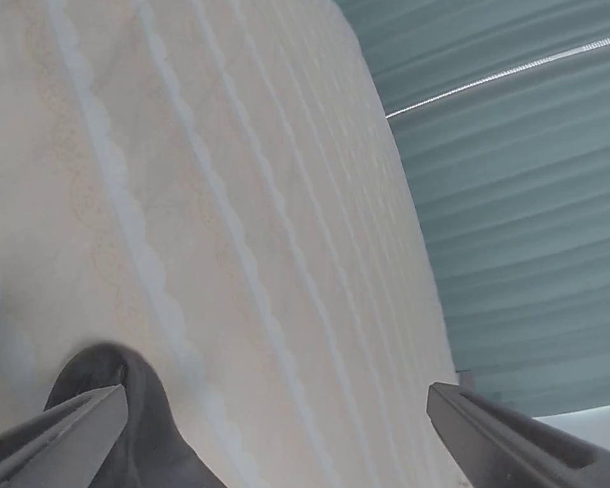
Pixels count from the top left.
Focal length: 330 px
Operator: the depth at the spot at pixel <562, 329>, in m? Roughly is fine.
Robot: ~1.34 m
Operator: How far back from the lens is the spot at pixel <319, 440>, in m? Roughly is fine.
Robot: ~0.27 m
Operator: Quick one: the spot at pixel <55, 79> or the spot at pixel <211, 232>, which is farther out from the camera?
Robot: the spot at pixel <211, 232>
Operator: Which is farther out, the spot at pixel <384, 92> or the spot at pixel <14, 71>?
Robot: the spot at pixel <384, 92>
Operator: Let me know the depth of the spot at pixel <57, 16>. I need it in m. Roughly is fine.
Robot: ~0.12 m
